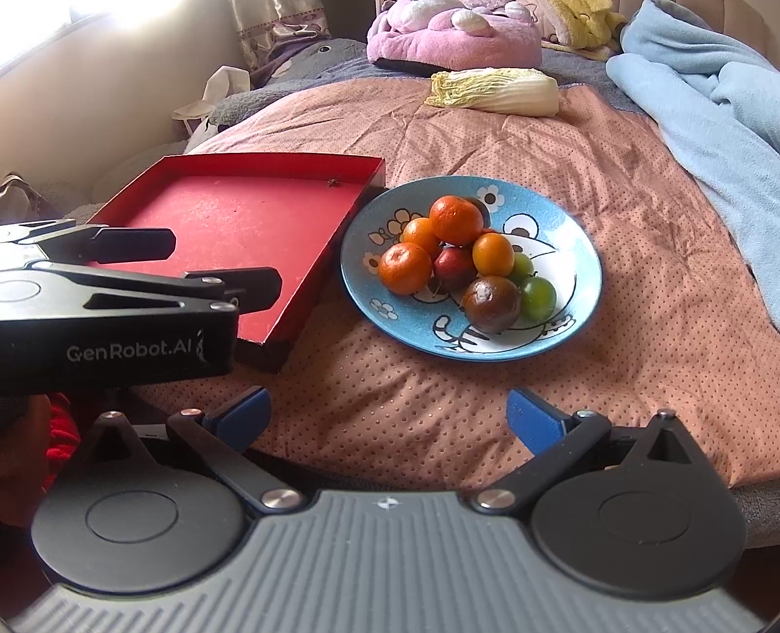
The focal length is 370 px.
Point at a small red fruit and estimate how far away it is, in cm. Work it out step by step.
Location: (454, 263)
Opposite edges: (434, 276), (473, 263)
Size in the image = sqrt((473 - 434)**2 + (276 - 263)**2) = 41 px
True size ~ 3.0 cm
Distance from the camera = focal length * true size / size in the image = 370 * 3.0 / 41 = 27.1 cm
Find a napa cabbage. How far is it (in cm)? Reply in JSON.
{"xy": [497, 90], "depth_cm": 45.5}
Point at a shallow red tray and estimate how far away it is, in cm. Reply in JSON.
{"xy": [234, 214], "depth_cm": 35.2}
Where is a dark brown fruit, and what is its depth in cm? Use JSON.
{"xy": [491, 305], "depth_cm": 22.7}
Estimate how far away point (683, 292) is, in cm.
23.1
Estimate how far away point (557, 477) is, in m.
0.062
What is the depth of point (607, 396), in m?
0.196
